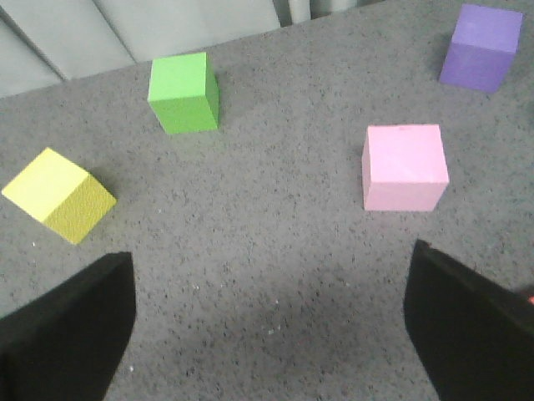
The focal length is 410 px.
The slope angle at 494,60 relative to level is 89 deg.
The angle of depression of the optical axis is 62 deg.
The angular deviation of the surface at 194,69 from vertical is 89 deg.
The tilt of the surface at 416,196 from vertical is 1 deg.
